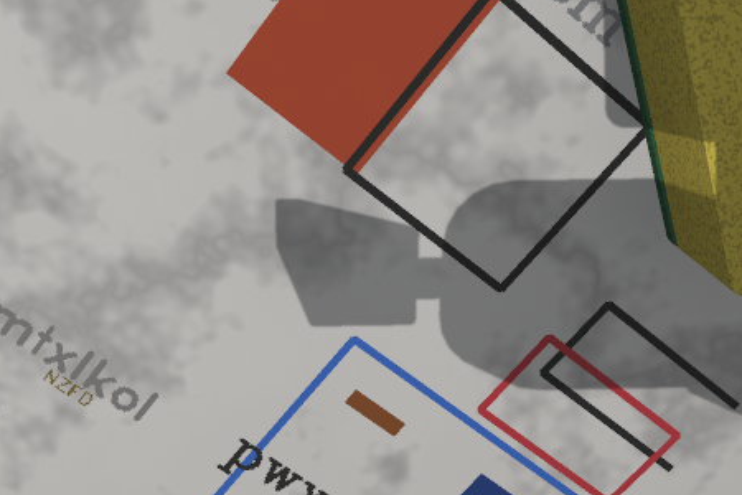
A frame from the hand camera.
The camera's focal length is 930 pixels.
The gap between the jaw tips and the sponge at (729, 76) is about 11.9cm.
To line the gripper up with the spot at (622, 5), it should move 6.2cm right and 3.5cm up.
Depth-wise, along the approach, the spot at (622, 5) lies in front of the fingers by 12.5cm.
